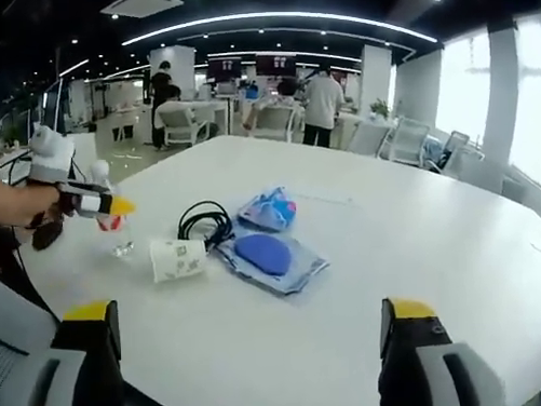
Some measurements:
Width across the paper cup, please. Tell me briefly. Close to 2.3in.
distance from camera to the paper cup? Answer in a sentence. Its depth is about 12.5in.
